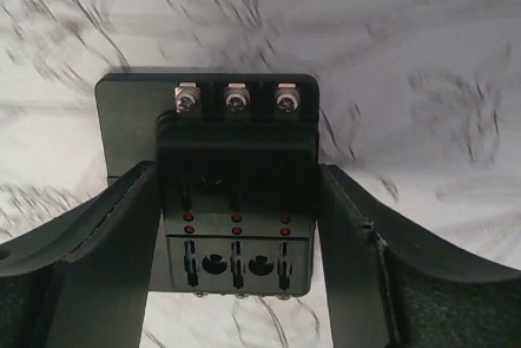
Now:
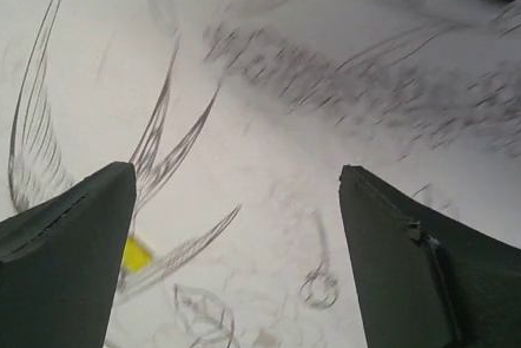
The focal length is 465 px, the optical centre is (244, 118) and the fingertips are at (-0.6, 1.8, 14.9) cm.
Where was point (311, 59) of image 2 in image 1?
[45, 193]
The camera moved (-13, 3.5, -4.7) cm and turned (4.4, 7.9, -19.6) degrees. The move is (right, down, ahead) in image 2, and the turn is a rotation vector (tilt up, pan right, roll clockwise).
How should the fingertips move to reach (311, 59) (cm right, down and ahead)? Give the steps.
In image 1: (45, 193)
Lens distortion: small
Corrected for the turn = (45, 193) rotated by (-4.4, -7.9, 19.6) degrees = (-59, 147)
Disparity in x = -59 - 311 = -370 px
Pixels from centre = -59 - 244 = -303 px
Depth = (focal length · move right - pixels from centre · move ahead) / disparity = (465 · (-13) - (-303) · (-4.7)) / (-370) = (-6045 - 1424.1) / (-370) = -7469.1 / (-370) = 20.2 cm
Right of the camera = (x - centre x) · depth / focal length = (311 - 244) · 20.2 / 465 = 2.9 cm
Down from the camera = (y - centre y) · depth / focal length = (59 - 118) · 20.2 / 465 = -2.6 cm
Offset = (right, down, depth) - fingertips = (2.9, -2.6, 20.2) - (-0.6, 1.8, 14.9) = (3.5, -4.4, 5.3) cm
Between the fingers? no
